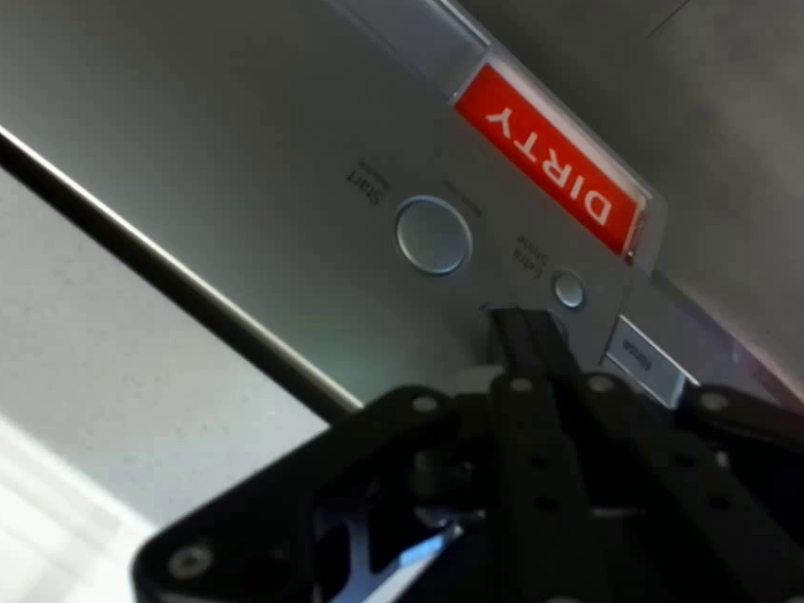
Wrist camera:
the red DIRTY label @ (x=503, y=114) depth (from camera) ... 229 millimetres
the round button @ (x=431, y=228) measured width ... 21 millimetres
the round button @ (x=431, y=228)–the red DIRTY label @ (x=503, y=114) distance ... 67 millimetres
